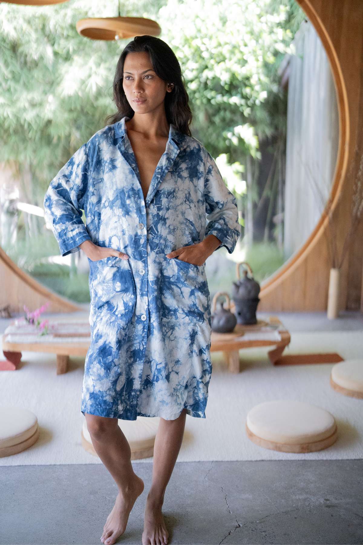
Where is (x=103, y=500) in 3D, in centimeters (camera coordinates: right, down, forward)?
(-29, 83, 217)

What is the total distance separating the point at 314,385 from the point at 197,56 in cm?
346

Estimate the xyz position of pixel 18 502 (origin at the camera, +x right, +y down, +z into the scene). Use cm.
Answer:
(-59, 84, 214)

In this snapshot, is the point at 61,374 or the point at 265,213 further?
the point at 265,213

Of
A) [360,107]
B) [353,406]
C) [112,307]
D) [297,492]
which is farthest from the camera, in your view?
[360,107]

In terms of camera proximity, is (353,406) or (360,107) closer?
(353,406)

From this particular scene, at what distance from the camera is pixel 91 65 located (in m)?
5.48

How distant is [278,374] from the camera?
11.9ft

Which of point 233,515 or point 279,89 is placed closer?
point 233,515

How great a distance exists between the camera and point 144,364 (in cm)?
182

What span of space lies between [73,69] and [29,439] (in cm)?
393

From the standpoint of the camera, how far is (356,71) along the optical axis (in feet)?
16.3

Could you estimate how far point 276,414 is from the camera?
268cm

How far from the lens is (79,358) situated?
13.0 feet

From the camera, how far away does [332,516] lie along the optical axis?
206 cm

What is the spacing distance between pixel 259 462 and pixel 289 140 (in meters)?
3.80

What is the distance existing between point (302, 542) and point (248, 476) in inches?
18.2

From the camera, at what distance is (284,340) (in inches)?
144

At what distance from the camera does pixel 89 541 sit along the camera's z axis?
6.25 feet

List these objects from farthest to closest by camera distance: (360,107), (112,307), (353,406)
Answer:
(360,107) → (353,406) → (112,307)

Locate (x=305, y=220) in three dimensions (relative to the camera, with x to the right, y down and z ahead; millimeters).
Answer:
(1177, -494, 5617)

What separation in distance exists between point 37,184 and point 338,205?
9.15 ft

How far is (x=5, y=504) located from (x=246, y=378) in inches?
70.0
